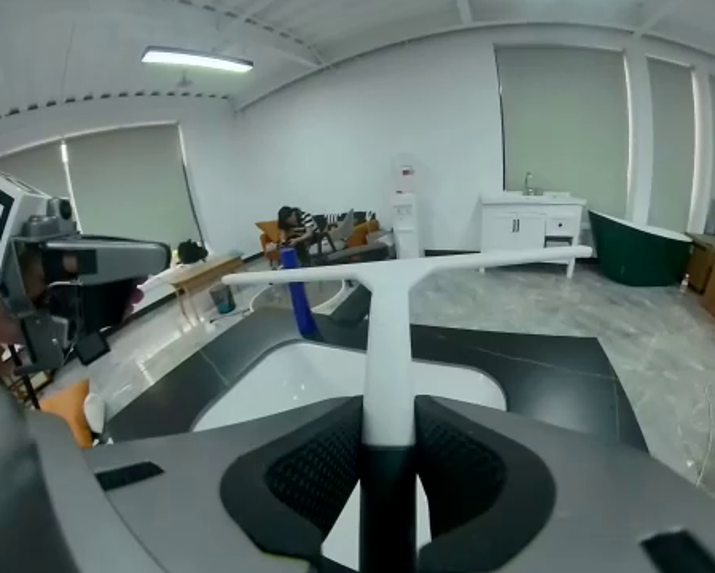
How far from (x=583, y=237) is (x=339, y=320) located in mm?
2991

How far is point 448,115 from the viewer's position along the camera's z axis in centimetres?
211.9

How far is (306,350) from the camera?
48.4 cm

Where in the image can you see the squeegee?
[389,344]

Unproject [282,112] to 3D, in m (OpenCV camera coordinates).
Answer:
(-1.154, -2.482, 2.986)

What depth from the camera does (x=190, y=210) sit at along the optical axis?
124.77 inches

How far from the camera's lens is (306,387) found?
444mm

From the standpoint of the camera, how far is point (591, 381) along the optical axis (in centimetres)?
23.6

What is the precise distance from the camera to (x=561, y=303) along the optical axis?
1.526 metres

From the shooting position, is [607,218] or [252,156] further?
[252,156]

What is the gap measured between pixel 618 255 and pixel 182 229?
525.2cm

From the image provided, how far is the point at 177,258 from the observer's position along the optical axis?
3.120 meters

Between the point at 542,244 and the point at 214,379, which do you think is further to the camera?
the point at 542,244

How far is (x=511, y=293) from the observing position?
1.819 m

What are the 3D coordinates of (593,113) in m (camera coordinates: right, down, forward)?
(2.360, -1.812, 1.407)

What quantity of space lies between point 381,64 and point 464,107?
1.112 metres

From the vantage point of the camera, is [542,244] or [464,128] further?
[464,128]

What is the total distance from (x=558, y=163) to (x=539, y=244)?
0.997m
